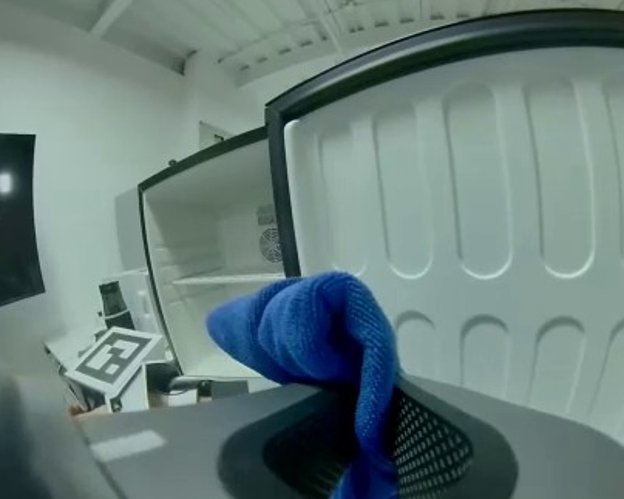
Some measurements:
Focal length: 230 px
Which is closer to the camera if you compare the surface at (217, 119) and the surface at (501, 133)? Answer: the surface at (501, 133)
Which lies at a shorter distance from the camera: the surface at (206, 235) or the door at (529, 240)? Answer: Pretty sure it's the door at (529, 240).
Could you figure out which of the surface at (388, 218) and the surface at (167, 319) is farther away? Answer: The surface at (167, 319) is more distant.
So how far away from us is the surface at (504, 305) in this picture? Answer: It's roughly 5.1 inches from the lens.
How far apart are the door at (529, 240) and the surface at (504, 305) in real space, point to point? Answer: About 2.1 inches, straight-line.
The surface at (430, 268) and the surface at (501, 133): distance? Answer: That's roughly 4.5 inches.
